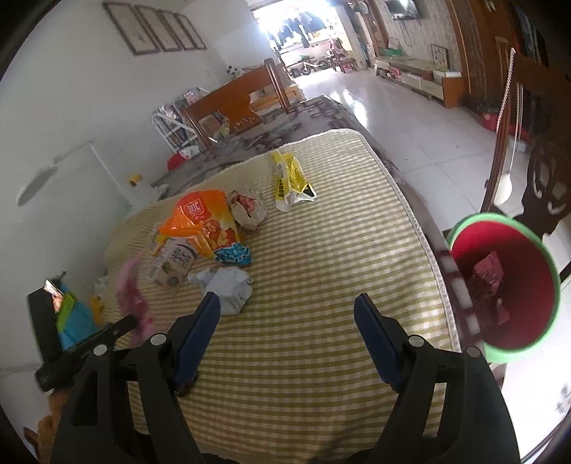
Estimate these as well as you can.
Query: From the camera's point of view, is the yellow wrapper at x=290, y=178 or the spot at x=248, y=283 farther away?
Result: the yellow wrapper at x=290, y=178
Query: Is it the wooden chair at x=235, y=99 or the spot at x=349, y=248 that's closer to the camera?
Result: the spot at x=349, y=248
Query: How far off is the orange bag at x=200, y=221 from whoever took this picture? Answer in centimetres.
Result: 28.4 cm
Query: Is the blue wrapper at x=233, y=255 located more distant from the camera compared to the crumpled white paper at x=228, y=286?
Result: yes
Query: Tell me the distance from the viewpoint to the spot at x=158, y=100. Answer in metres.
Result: 1.084 m
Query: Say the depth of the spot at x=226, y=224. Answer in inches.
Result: 11.5 in
